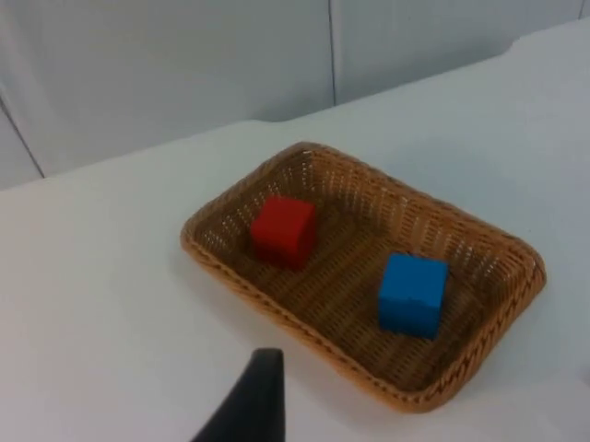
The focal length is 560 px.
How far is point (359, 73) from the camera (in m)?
0.780
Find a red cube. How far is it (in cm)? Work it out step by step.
Location: (283, 229)
Endpoints: (277, 264), (290, 198)
Size in pixels = √((290 − 277)² + (264 − 198)²) = 67 px
True size ≈ 6.8 cm
Depth = focal length × true size / size in pixels = 560 × 6.8 / 67 = 56.8 cm
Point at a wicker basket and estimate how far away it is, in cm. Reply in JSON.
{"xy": [371, 216], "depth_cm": 58.6}
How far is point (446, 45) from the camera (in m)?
0.805
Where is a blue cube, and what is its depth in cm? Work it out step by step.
Location: (412, 285)
Endpoints: (404, 332), (417, 258)
Size in pixels = √((417 − 404)² + (332 − 258)²) = 75 px
True size ≈ 6.6 cm
Depth = focal length × true size / size in pixels = 560 × 6.6 / 75 = 49.3 cm
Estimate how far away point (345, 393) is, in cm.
48.0
